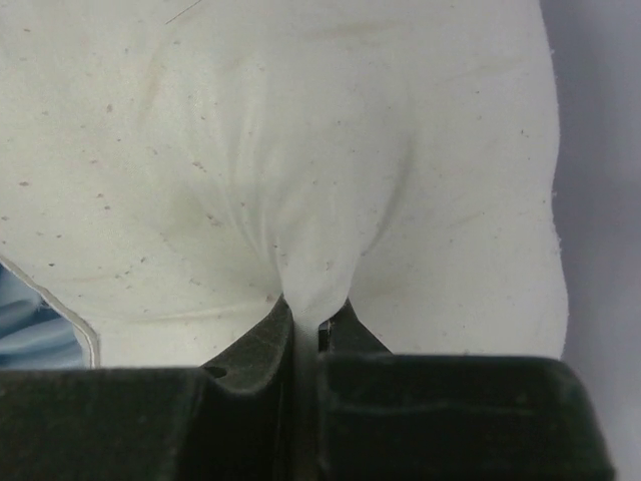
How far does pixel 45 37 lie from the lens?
0.160 m

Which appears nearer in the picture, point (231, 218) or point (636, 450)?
point (231, 218)

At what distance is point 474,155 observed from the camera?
0.592 feet

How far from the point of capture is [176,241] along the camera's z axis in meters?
0.160

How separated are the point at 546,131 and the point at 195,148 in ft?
0.480

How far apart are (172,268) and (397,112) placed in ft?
0.347

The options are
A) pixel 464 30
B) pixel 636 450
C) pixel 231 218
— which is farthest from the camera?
pixel 636 450

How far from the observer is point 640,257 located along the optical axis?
0.336 m

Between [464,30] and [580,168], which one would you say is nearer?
[464,30]

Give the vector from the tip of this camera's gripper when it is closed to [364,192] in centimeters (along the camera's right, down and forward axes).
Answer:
(1.6, -3.6, 1.2)

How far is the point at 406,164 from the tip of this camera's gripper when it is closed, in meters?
0.064

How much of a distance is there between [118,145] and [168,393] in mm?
150

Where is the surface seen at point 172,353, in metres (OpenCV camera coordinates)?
(-0.056, 0.043, 0.167)

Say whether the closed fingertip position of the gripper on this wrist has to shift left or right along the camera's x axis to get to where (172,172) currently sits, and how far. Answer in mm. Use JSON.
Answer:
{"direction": "left", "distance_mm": 53}

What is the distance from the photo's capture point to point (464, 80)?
18.0 cm

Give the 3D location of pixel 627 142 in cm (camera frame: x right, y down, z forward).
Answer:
(24.4, -7.8, 33.2)

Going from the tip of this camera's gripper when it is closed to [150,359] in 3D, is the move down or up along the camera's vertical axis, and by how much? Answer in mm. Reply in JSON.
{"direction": "down", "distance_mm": 28}

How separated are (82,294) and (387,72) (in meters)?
0.147

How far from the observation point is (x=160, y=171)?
159 millimetres

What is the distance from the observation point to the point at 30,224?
0.167m

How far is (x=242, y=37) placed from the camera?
0.160 m

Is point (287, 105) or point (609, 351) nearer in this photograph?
point (287, 105)

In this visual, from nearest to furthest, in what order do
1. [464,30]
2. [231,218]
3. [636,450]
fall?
[231,218] → [464,30] → [636,450]

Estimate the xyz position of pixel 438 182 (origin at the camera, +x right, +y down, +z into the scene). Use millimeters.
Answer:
(48, -24, 177)

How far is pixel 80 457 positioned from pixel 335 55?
0.164 metres

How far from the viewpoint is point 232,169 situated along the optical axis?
0.153 m
